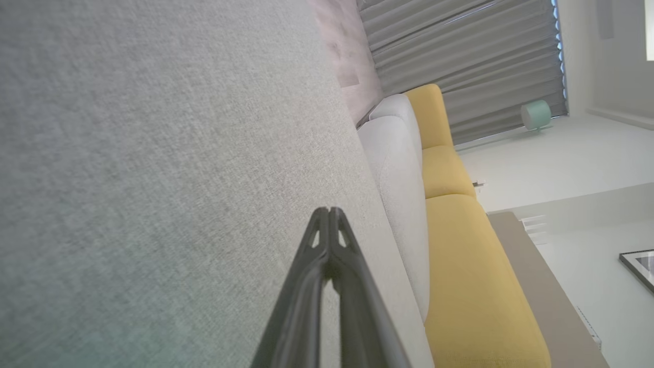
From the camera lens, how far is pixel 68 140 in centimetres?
8.5

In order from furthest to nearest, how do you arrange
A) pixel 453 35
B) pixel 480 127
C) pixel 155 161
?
pixel 480 127
pixel 453 35
pixel 155 161

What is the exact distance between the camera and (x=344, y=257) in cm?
7.5

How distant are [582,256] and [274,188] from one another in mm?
2134

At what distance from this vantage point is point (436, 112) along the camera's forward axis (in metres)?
2.558

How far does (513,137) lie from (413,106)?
1.383 metres

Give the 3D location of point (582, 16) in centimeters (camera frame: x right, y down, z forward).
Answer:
(269.7, -189.1, 243.5)

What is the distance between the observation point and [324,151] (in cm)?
24.6

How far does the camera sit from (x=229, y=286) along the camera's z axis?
0.128 meters

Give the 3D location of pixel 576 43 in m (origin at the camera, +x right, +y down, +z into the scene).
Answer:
(2.719, -1.660, 2.549)

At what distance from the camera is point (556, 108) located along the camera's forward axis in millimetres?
2910

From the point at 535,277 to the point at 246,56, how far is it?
156.5cm

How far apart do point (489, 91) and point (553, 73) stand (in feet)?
2.218

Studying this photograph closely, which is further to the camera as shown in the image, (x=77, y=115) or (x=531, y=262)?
(x=531, y=262)

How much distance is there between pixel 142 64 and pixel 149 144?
1.50 inches

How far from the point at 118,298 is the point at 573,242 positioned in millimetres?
2306

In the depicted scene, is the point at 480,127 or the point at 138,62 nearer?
the point at 138,62

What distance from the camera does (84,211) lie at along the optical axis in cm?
8.6

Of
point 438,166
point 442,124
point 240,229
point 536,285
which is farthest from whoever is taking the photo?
point 442,124

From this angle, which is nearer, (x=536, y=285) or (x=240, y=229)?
(x=240, y=229)

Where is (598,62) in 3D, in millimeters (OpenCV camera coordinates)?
(2952, -1448, 2531)

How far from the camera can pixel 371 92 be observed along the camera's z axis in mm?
2632

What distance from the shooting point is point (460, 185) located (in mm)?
1696
